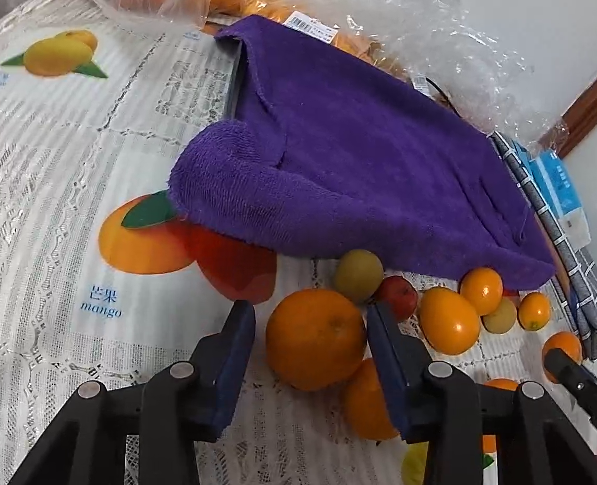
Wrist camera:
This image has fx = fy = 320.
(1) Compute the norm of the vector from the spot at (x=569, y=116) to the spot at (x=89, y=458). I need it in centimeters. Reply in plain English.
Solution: Measured point to point, the spot at (x=569, y=116) and the spot at (x=89, y=458) are 87.9 cm apart.
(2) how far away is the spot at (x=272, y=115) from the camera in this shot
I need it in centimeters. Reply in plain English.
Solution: Seen from the camera, the spot at (x=272, y=115) lies at a depth of 19.1 cm.
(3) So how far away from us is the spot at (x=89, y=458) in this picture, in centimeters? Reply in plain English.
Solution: The range from the camera to the spot at (x=89, y=458) is 4.5 cm.
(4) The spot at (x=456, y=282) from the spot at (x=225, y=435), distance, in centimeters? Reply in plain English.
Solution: distance from the spot at (x=456, y=282) to the spot at (x=225, y=435) is roughly 18.1 cm
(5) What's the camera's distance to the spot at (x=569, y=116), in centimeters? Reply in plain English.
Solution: The spot at (x=569, y=116) lies at roughly 50.3 cm from the camera.
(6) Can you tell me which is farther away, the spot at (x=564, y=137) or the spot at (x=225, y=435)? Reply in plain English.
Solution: Looking at the spot at (x=564, y=137) and the spot at (x=225, y=435), the one further back is the spot at (x=564, y=137).
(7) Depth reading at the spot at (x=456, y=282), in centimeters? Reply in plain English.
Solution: From the lens, the spot at (x=456, y=282) is about 20.8 cm away.
